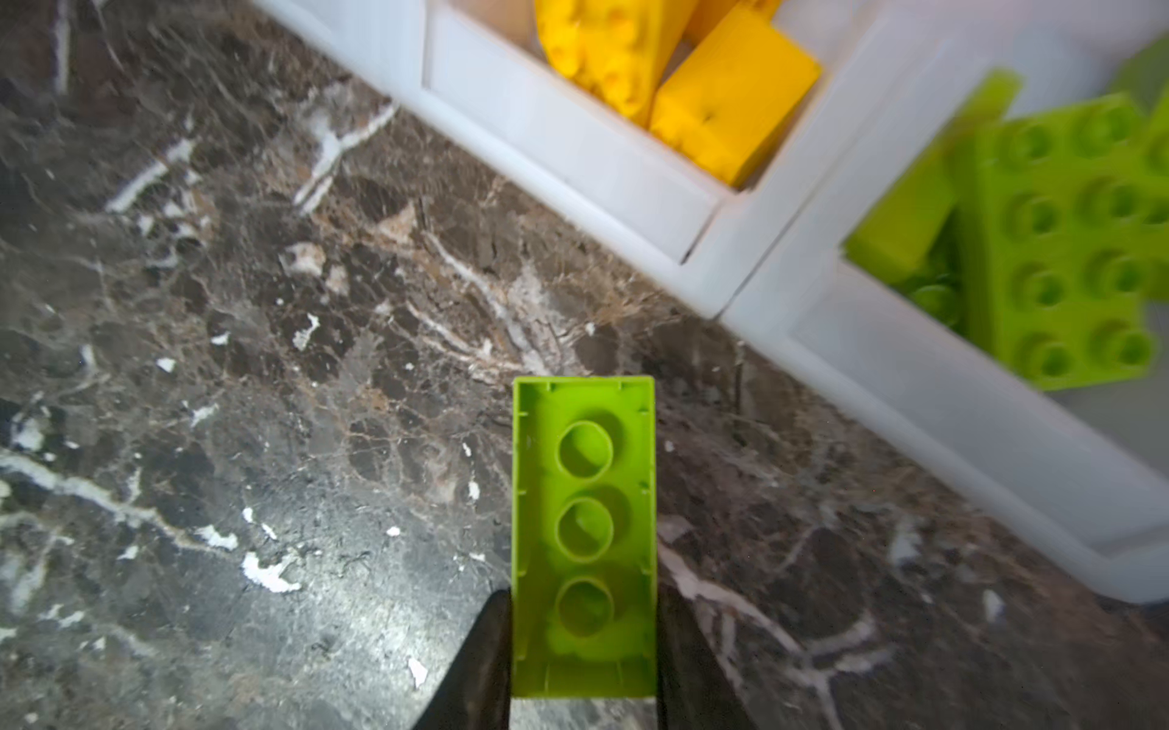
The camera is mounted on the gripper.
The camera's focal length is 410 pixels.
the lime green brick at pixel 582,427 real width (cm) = 3.0
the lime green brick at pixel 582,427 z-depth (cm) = 9.2
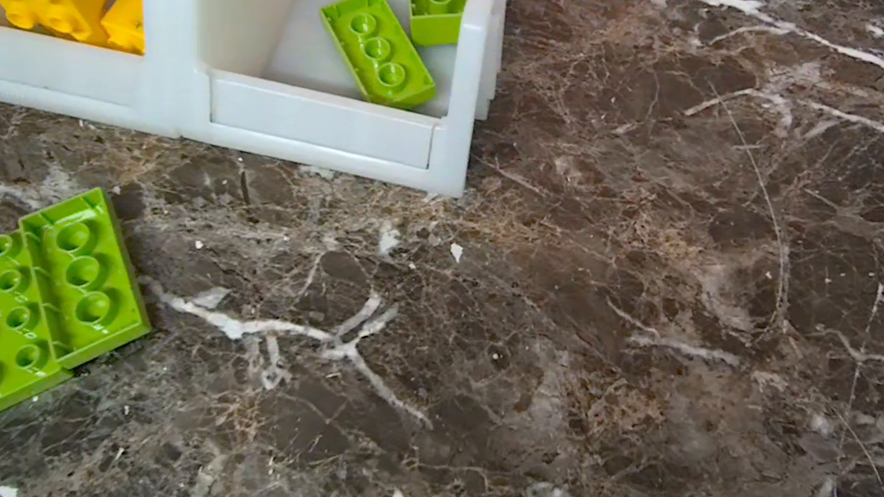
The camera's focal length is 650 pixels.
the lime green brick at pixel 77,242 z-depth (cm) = 26.6
